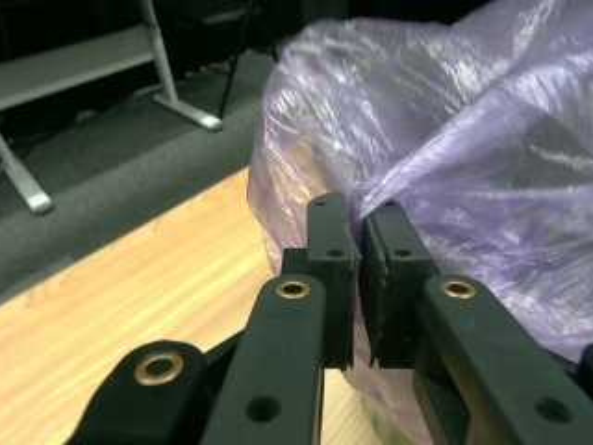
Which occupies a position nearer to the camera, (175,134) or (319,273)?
(319,273)

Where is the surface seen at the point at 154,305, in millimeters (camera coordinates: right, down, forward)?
(-117, 68, 339)

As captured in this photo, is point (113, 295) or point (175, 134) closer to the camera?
point (113, 295)

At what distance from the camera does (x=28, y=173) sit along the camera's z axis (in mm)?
1593

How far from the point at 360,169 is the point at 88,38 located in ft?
6.642

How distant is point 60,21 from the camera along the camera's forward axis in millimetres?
1673

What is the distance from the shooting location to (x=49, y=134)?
6.086 ft

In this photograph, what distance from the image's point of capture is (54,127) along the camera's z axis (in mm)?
1869

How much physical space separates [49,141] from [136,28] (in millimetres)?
633

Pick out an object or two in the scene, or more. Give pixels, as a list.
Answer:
- crinkled film [519, 175]

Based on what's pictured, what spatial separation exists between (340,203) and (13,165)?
1.863 meters

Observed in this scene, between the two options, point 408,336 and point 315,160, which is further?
point 315,160

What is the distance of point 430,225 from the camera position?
0.435ft

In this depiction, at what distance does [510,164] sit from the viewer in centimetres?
14.8

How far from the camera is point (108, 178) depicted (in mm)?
1611

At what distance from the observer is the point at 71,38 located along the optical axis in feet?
5.675

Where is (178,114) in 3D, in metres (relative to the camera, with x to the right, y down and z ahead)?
(-0.565, -0.524, 1.976)

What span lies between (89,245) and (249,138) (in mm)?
783
